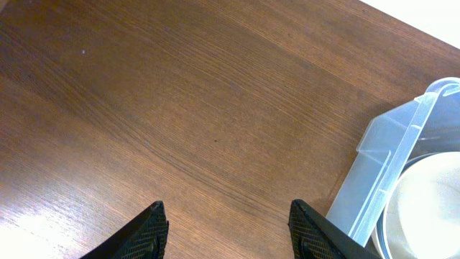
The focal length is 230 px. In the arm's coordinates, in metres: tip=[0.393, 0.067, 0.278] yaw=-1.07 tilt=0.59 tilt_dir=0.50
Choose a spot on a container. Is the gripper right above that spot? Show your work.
Container: pixel (414, 130)
Where the gripper would land: (228, 174)
Gap right in the picture ≈ 0.203 m
Gap up in the picture ≈ 0.056 m
Picture right, in the arm's axes = (cos(yaw), sin(yaw)) = (cos(-1.07), sin(-1.07)) = (0.480, -0.877)
Picture up, in the arm's axes = (-sin(yaw), cos(yaw)) = (0.877, 0.480)
Move = gap right × picture right + gap up × picture up = 0.203 × (0.480, -0.877) + 0.056 × (0.877, 0.480) = (0.147, -0.151) m
Goal = tip + move = (0.393, 0.067) + (0.147, -0.151) = (0.540, -0.084) m
Length of the move = √(0.147² + (-0.151)²) = 0.211 m
Lined up (within 0.02 m)? 0.211 ≥ 0.02, so no
